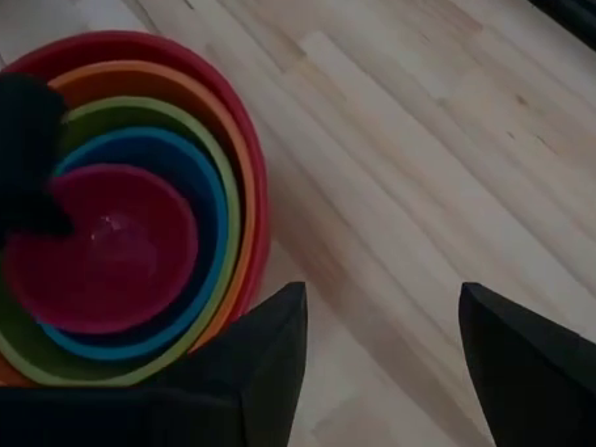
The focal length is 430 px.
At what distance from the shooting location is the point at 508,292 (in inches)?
10.93

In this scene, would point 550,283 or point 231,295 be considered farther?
point 550,283

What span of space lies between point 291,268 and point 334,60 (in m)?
0.180

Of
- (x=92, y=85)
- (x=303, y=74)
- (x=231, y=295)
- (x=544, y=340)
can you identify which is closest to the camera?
(x=544, y=340)

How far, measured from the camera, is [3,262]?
0.301 meters

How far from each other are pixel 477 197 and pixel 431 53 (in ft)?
0.417

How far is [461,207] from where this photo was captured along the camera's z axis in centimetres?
30.1

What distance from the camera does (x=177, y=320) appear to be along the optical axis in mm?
269

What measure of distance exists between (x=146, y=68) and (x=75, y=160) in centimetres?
8.8

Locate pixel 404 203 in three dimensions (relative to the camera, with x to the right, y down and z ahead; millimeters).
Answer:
(80, -15, 314)

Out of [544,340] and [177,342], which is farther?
[177,342]

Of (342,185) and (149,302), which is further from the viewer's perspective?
(342,185)

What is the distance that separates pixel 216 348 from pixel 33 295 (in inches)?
10.95

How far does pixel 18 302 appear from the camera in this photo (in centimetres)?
29.8

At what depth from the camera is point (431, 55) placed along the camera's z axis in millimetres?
335

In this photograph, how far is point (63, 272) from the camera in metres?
0.313

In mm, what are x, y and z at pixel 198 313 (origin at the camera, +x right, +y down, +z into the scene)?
(-59, 54, 260)

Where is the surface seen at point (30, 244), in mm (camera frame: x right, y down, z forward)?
(-183, 14, 309)

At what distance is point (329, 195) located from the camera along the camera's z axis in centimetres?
33.3

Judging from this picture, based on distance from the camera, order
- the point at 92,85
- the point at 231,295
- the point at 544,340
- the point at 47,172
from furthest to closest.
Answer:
the point at 92,85 > the point at 231,295 > the point at 47,172 > the point at 544,340

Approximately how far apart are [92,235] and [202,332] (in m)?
0.137

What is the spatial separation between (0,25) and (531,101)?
550 mm

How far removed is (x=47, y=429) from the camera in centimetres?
3.7
